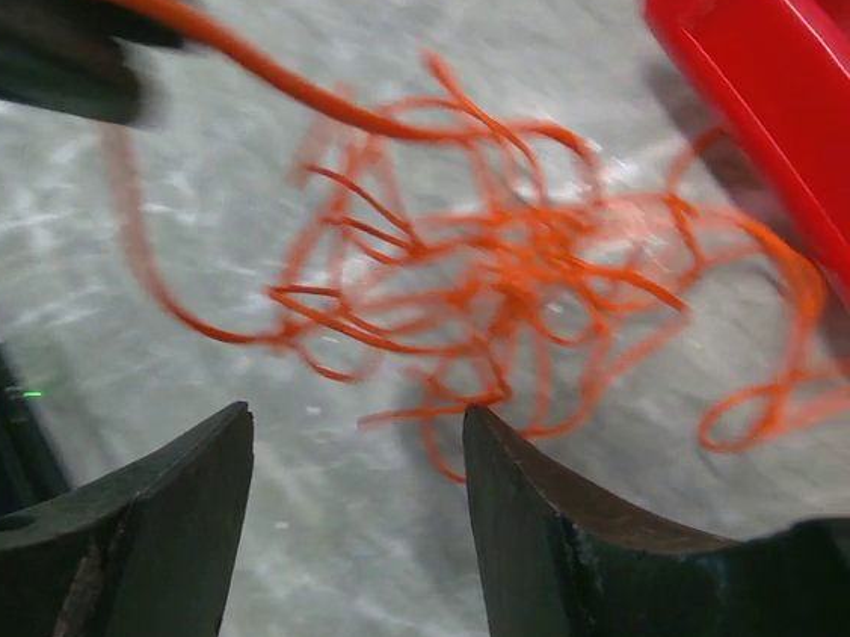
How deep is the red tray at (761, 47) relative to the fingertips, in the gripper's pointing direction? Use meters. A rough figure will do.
About 0.05 m, forward only.

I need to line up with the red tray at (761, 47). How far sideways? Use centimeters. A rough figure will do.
About 9 cm right, I think.

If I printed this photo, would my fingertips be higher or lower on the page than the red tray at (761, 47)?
The fingertips are lower in the photo.

